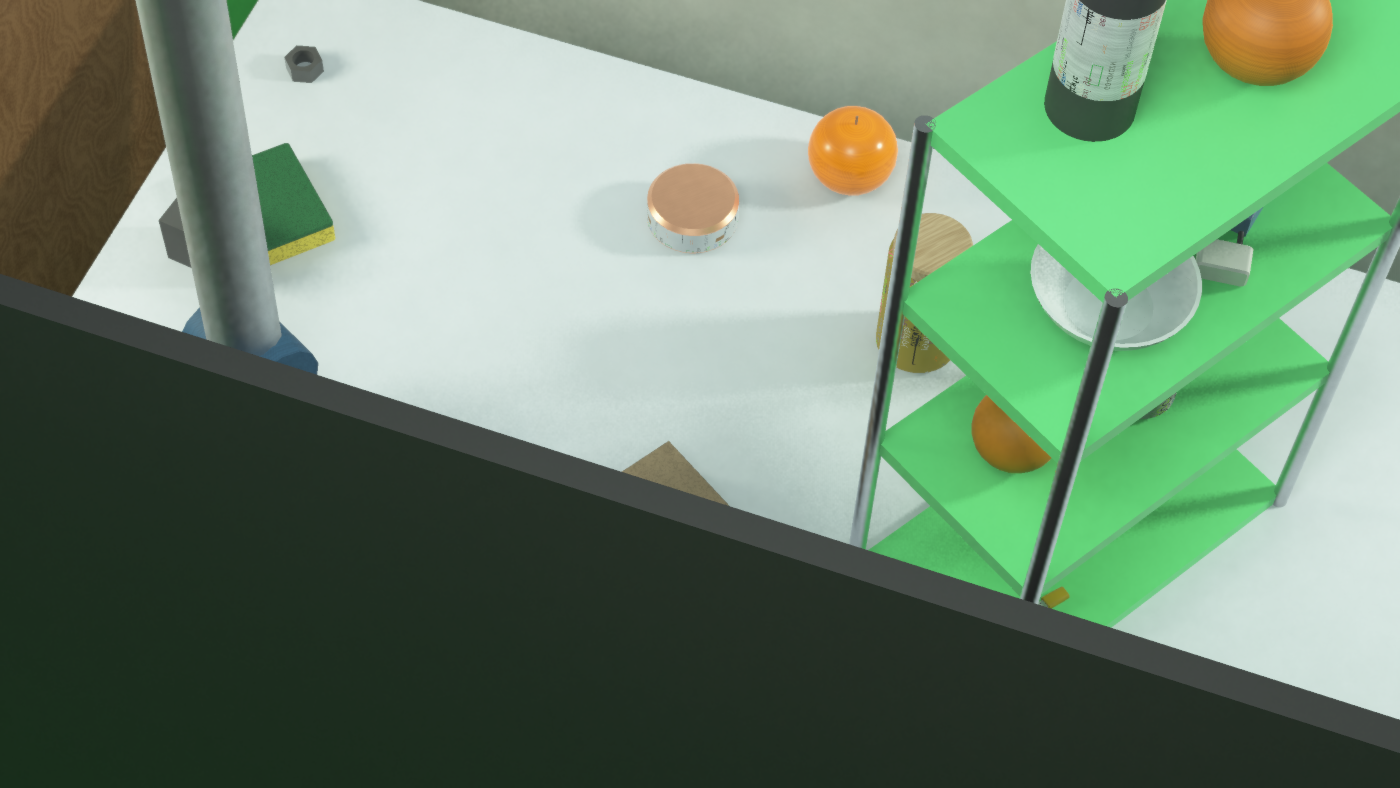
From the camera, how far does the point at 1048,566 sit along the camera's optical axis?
1758mm

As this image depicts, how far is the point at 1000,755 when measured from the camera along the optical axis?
57.66 inches

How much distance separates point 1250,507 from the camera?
207.3 cm

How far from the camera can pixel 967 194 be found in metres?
2.275

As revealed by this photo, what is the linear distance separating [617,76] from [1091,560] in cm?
68.2

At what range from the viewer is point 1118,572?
6.670 ft

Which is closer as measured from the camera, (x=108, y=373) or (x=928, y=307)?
(x=108, y=373)

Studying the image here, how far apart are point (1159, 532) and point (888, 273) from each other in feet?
1.050

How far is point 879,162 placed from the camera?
2219mm

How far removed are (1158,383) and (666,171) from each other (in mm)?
683

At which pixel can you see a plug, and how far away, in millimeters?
(1054,598), 2009 millimeters

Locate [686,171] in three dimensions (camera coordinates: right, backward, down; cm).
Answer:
(-1.3, -223.6, -20.6)

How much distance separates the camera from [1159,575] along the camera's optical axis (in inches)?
80.02

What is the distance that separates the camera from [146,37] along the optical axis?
65.76 inches

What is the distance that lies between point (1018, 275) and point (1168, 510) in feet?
1.377

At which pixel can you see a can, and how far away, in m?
(692, 208), 2.212 m

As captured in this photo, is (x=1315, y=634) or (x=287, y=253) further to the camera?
(x=287, y=253)

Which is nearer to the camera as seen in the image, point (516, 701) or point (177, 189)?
point (516, 701)

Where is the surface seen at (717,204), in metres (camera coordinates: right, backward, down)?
(0.016, -2.216, -0.174)
